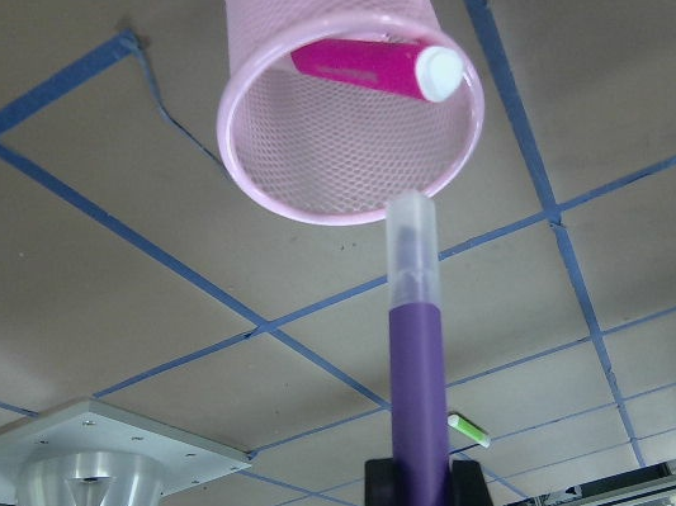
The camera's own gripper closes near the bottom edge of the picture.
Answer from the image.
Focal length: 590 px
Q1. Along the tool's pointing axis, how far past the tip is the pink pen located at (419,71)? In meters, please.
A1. 0.014m

